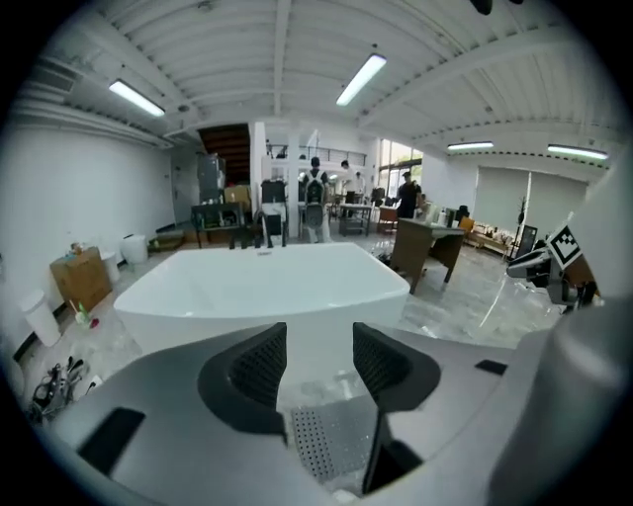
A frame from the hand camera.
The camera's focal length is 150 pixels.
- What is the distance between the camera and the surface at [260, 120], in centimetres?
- 240 centimetres
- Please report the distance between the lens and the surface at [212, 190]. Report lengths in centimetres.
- 281 centimetres
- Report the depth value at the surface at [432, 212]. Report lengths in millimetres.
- 1245 millimetres
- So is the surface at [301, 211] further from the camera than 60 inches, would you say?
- yep
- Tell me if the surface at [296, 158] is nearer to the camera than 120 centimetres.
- nope
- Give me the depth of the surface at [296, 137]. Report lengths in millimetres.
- 2703 millimetres
